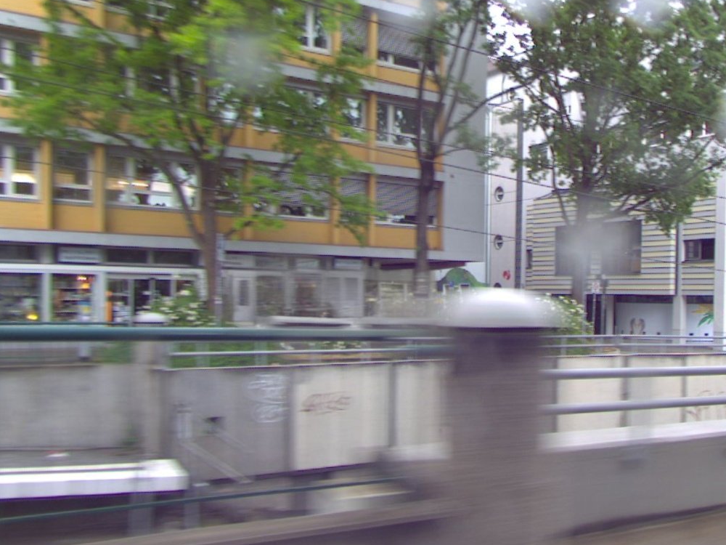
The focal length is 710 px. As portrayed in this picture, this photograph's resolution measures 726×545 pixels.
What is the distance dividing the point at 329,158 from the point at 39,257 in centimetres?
1038

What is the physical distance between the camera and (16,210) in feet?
84.3

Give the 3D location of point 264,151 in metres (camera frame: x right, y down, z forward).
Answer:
(-3.70, -4.45, 28.67)

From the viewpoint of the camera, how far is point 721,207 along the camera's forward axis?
35.2 metres

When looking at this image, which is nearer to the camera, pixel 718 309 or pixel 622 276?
pixel 718 309

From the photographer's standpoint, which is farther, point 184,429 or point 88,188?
point 88,188

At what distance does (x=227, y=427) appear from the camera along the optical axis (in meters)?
11.9

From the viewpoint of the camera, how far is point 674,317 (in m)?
37.5

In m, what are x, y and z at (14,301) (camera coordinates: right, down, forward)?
(-11.89, 1.03, 26.51)

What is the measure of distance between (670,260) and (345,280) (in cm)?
1772

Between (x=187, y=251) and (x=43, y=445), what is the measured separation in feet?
55.4

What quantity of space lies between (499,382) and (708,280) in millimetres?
37497

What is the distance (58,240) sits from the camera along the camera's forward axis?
26.9 metres

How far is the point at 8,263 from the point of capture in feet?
83.8

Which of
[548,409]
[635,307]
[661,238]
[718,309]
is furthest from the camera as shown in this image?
[635,307]

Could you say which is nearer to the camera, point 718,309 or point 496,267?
point 718,309

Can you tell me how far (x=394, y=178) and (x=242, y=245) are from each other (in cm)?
741

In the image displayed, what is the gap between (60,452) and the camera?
11.8 m

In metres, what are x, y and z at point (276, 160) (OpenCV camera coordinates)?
(-2.80, -3.58, 24.88)

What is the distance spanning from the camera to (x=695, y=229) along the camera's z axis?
36431mm

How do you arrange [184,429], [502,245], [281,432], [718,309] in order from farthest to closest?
[502,245] > [718,309] > [281,432] > [184,429]

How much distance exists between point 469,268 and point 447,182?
22.2m

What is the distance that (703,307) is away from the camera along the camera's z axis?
126 ft
